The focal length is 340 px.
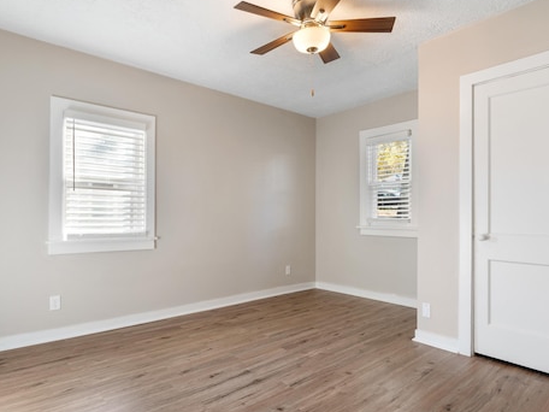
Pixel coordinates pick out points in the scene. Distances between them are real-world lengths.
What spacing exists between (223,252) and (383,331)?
219 cm

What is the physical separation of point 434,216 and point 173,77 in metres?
3.22

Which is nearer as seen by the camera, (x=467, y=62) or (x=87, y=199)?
(x=467, y=62)

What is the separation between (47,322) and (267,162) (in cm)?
320

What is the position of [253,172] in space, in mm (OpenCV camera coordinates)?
(-289, -456, 4811)

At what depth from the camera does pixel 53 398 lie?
2.19 meters

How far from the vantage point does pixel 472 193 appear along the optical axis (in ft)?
9.13

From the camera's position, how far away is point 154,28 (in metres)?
3.00

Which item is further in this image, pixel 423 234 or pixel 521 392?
pixel 423 234

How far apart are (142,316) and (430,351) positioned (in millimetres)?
2927

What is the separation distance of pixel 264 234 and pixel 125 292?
6.48ft

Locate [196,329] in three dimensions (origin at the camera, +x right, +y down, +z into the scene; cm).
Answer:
(-80, 128, 350)

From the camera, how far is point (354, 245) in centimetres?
501

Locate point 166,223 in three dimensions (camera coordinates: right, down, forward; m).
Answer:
(-1.24, 0.21, 3.99)

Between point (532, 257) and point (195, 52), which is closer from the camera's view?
point (532, 257)

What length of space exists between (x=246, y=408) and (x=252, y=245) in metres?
2.83

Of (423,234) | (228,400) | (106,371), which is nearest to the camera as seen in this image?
(228,400)

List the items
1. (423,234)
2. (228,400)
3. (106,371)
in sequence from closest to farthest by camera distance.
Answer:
(228,400)
(106,371)
(423,234)

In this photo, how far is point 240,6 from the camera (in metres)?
2.22

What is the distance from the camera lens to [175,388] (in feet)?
7.52

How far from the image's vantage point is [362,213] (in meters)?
4.88

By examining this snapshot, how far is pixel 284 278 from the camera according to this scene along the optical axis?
512 cm

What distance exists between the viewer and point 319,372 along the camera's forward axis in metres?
2.47
